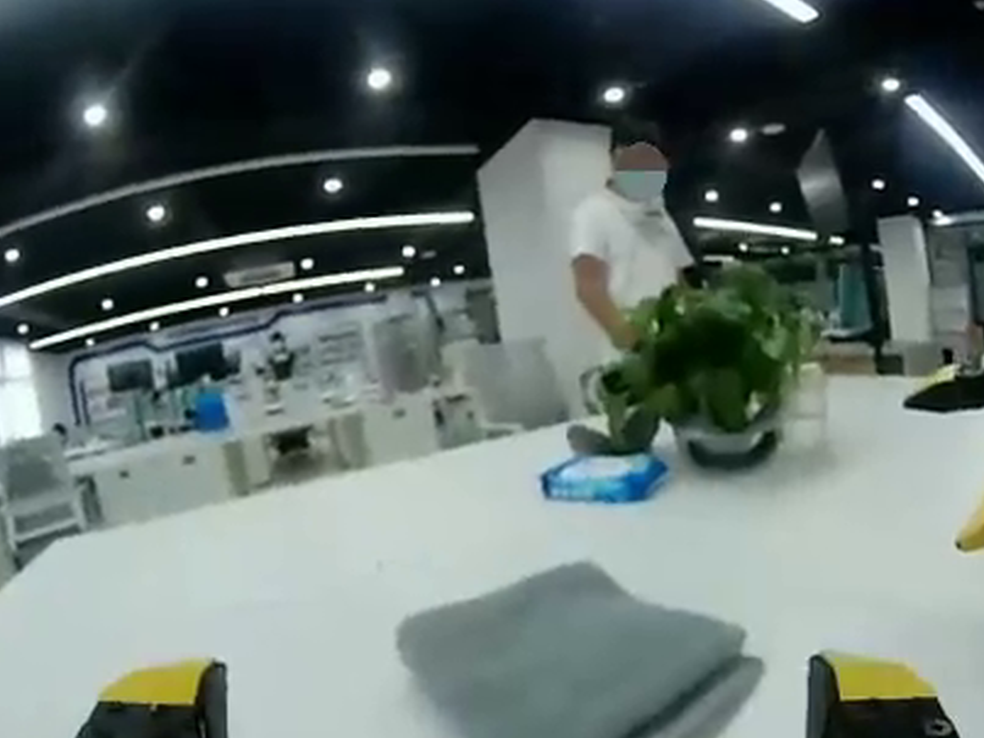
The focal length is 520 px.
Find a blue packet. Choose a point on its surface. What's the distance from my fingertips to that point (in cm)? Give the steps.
Where the fingertips would meet: at (498, 646), depth ≈ 12.4 cm
Blue packet: at (582, 480), depth ≈ 73.6 cm
Forward = object depth - fingertip depth = 73.6 - 12.4 = 61.2 cm
Right of the fingertips ≈ 10.7 cm
Down from the fingertips ≈ -0.2 cm
Straight-line distance = sqrt(forward^2 + right^2 + down^2) = sqrt(61.2^2 + 10.7^2 + (-0.2)^2) = 62.1 cm
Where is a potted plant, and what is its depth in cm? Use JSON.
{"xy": [719, 353], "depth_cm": 69.4}
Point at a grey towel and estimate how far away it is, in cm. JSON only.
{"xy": [572, 680], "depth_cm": 28.7}
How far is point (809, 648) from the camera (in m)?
0.308
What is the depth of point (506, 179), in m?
4.064
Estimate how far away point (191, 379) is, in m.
4.945
